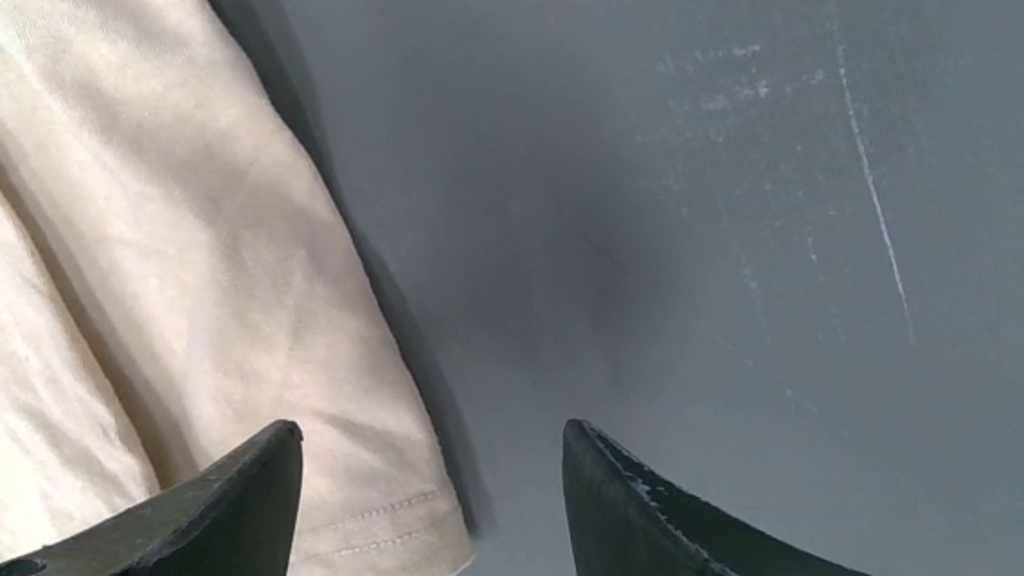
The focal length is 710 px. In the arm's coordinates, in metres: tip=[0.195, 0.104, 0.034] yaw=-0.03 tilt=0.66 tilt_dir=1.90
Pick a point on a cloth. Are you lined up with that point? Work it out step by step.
Cloth: at (121, 283)
Where the gripper would land if it went straight down: (459, 395)
Error right in the picture ~ -0.084 m
Error up in the picture ~ 0.025 m
Picture right, in the arm's axes = (cos(yaw), sin(yaw)) = (cos(-0.03), sin(-0.03)) = (1.000, -0.030)
Picture up, in the arm's axes = (-sin(yaw), cos(yaw)) = (0.030, 1.000)
Move = error right * picture right + error up * picture up = -0.084 * (1.000, -0.030) + 0.025 * (0.030, 1.000) = (-0.083, 0.028) m
Target = tip + move = (0.195, 0.104) + (-0.083, 0.028) = (0.112, 0.132) m
Length of the move = sqrt((-0.083)**2 + 0.028**2) = 0.088 m
Lined up (within 0.02 m)? 0.088 >= 0.02, so no
